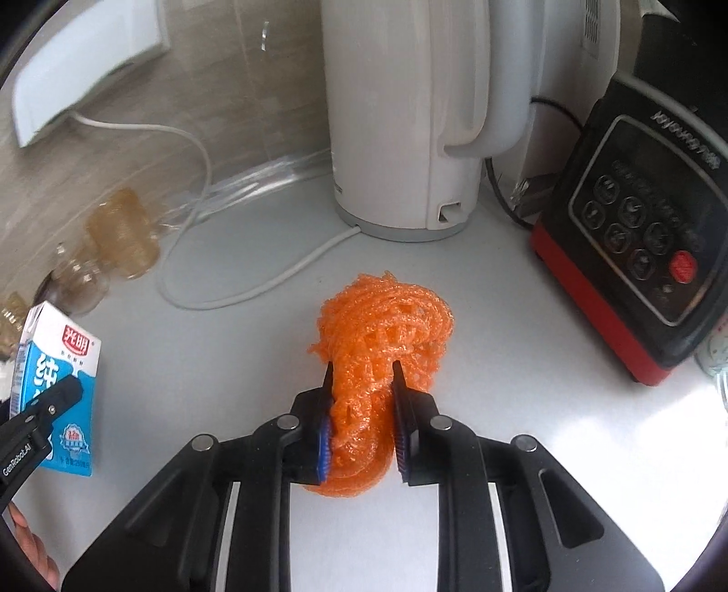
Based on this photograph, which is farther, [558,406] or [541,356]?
[541,356]

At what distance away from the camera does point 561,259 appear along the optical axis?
7.07 inches

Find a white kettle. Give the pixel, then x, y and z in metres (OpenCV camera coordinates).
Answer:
[410, 114], at (0.031, -0.121, 0.154)

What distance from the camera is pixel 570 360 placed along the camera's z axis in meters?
0.160

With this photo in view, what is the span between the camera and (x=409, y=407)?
0.084 meters

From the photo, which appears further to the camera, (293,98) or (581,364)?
(293,98)

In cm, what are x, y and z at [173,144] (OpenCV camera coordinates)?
(-21.5, -17.6, 22.7)

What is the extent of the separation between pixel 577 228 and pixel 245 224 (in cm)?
31.5

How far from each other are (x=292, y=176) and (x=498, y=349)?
0.987 feet

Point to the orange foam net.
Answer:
[378, 355]

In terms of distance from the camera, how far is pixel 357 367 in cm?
9.9

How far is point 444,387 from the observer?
6.34 inches

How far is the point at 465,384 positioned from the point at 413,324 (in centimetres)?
7.4

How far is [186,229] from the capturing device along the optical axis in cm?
28.9

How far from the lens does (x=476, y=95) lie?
0.408 feet

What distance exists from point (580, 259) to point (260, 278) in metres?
0.259

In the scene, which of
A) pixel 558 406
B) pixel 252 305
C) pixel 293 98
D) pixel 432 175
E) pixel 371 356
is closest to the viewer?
pixel 371 356

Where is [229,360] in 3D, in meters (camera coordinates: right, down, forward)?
(-0.096, 0.043, 0.181)

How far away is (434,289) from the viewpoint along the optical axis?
209mm
